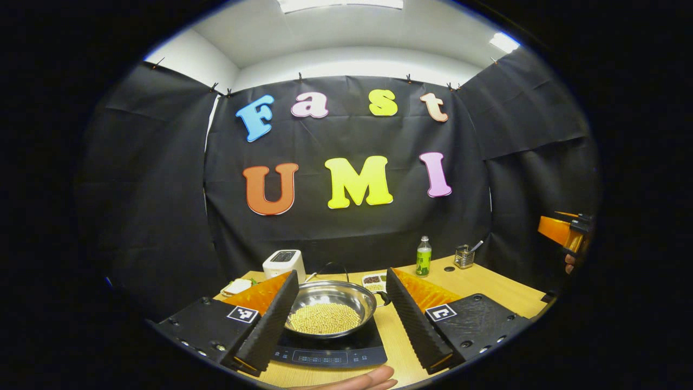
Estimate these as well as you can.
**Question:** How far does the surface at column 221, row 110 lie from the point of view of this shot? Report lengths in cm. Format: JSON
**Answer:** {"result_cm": 80.2}

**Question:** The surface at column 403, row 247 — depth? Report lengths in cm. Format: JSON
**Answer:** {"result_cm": 86.8}

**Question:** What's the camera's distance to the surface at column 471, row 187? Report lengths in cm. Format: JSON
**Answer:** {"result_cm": 82.5}

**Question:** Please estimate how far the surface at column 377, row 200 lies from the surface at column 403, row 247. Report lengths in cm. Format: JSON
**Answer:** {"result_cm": 32.5}

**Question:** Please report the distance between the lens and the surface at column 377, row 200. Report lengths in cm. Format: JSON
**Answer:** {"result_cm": 89.2}

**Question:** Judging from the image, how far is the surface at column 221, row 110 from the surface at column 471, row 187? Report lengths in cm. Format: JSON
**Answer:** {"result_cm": 169.8}

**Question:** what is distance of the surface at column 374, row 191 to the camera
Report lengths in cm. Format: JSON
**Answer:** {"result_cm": 89.4}

